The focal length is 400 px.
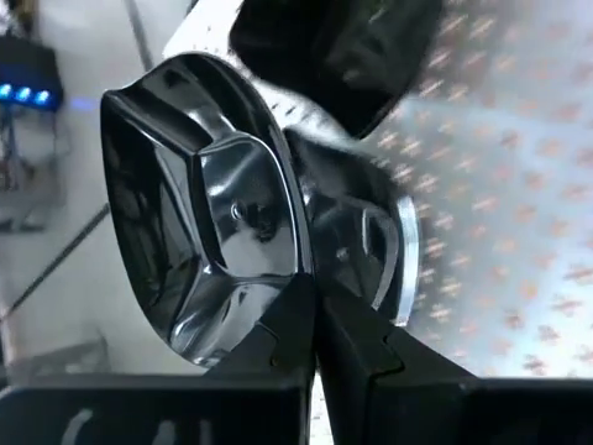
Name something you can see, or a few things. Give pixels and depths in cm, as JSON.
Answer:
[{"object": "plate", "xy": [209, 223], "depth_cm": 13.9}]

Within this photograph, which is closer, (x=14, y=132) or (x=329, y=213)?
(x=329, y=213)

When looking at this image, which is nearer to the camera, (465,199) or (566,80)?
(566,80)

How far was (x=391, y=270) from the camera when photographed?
0.148 metres

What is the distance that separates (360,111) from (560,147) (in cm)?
6.4

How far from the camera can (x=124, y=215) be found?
0.482 ft

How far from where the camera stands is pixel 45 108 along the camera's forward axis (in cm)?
299.5

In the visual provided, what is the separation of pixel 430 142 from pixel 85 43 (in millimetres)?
3204

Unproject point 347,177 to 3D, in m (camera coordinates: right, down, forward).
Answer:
(0.020, -0.018, 0.157)

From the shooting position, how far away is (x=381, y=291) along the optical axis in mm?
147

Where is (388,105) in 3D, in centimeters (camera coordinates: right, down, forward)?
(3.0, -3.8, 13.0)

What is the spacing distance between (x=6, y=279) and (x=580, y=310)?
5248 millimetres

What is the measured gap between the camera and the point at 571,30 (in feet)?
0.410

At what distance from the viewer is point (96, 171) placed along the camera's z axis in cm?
267.1

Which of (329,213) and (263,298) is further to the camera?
(329,213)

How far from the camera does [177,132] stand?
0.134 m

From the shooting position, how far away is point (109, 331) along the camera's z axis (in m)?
2.650

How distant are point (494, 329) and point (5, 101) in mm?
3520
